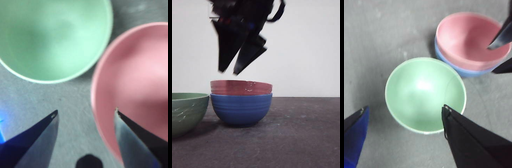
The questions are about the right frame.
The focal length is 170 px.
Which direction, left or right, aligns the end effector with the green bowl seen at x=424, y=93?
Right
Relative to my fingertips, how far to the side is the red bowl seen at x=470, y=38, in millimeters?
Right: 162 mm
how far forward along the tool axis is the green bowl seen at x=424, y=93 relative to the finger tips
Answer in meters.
0.234 m
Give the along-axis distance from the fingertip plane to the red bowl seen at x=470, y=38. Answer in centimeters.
32.9 cm
